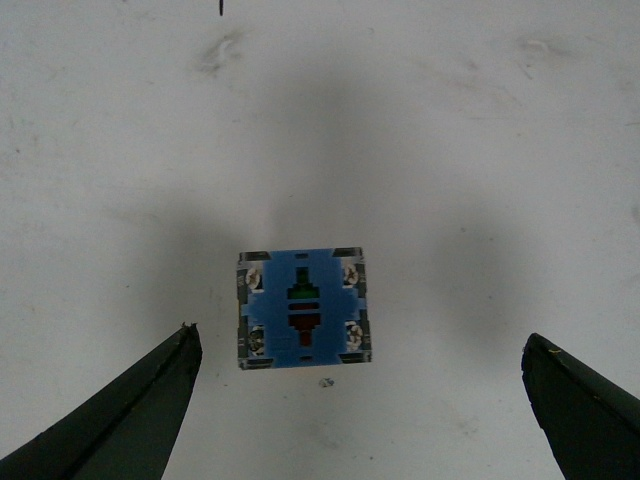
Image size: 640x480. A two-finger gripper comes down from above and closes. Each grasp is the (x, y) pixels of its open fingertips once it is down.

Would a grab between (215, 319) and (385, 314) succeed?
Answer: Yes

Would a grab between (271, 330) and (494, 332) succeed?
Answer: No

